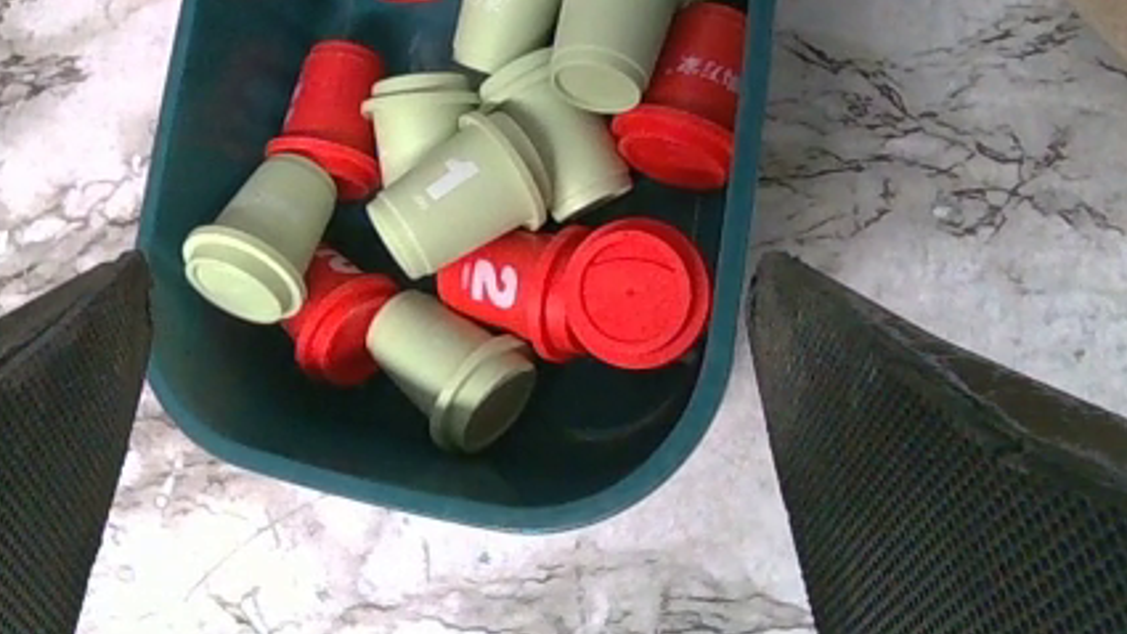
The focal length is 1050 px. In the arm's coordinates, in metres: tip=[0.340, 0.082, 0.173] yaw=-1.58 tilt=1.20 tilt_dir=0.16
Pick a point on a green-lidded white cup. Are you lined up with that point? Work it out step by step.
Green-lidded white cup: pixel (242, 261)
Going straight down, the gripper lands at: (635, 361)
Gap right in the image ≈ -0.100 m
Gap up in the image ≈ 0.029 m
Image right, in the arm's axes = (cos(yaw), sin(yaw)) = (cos(-1.58), sin(-1.58)) = (-0.009, -1.000)
Image up, in the arm's axes = (-sin(yaw), cos(yaw)) = (1.000, -0.009)
Move = gap right × image right + gap up × image up = -0.100 × (-0.009, -1.000) + 0.029 × (1.000, -0.009) = (0.030, 0.100) m
Target = tip + move = (0.340, 0.082) + (0.030, 0.100) = (0.370, 0.182) m
Distance to move = √(0.030² + 0.100²) = 0.104 m
Lined up (within 0.02 m)? 0.104 ≥ 0.02, so no
